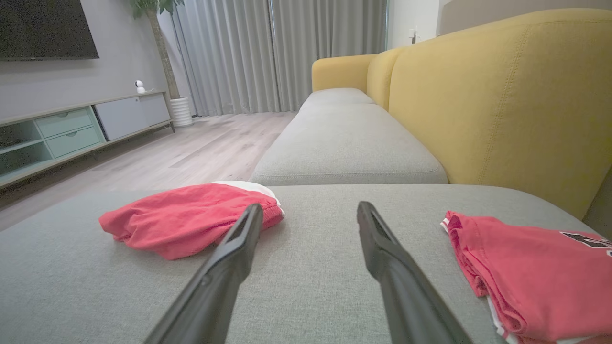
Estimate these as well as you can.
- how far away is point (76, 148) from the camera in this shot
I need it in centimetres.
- 180.9 cm
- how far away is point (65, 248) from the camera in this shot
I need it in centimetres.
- 34.3 cm
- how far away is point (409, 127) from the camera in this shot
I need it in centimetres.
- 102.8 cm
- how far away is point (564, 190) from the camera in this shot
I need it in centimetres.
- 50.4 cm
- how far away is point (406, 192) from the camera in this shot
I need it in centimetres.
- 42.7 cm
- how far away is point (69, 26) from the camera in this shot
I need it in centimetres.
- 191.3 cm
